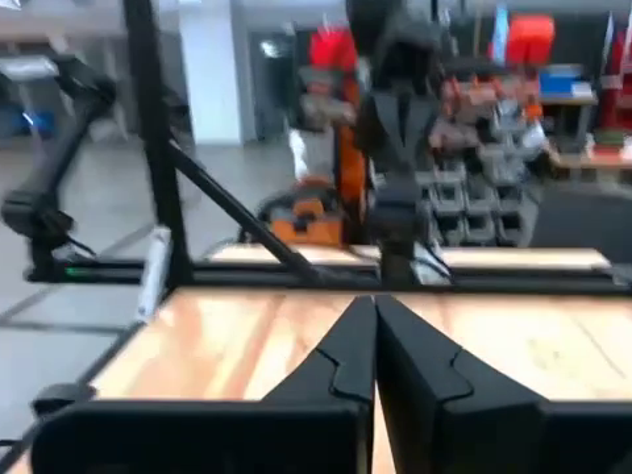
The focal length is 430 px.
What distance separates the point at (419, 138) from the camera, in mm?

Close to 368mm.

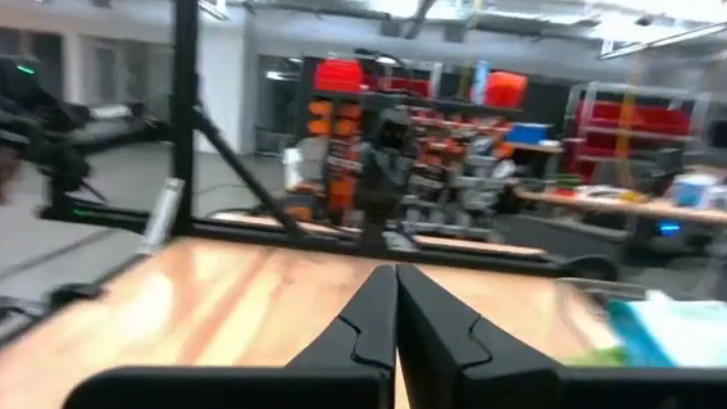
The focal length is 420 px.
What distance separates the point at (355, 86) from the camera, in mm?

Close to 2825mm.

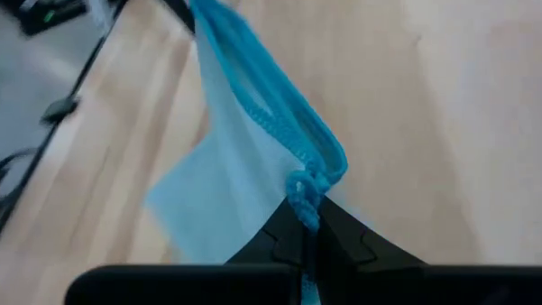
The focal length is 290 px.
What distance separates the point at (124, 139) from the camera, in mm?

Close to 309mm.

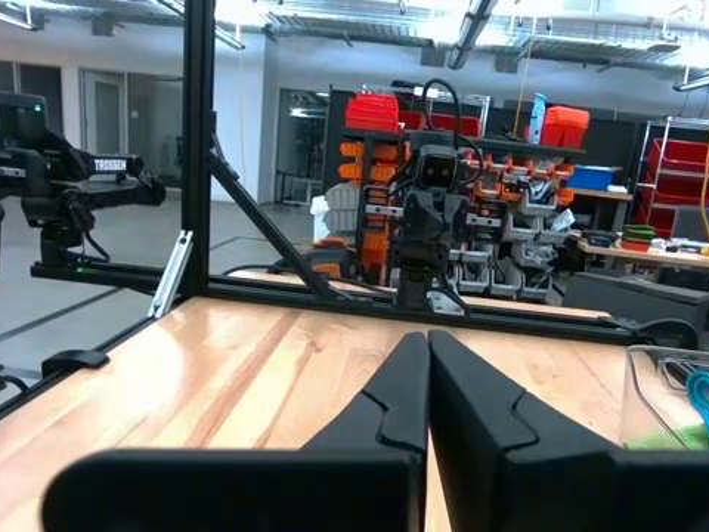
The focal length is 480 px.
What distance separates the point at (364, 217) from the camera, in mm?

Close to 2778mm.

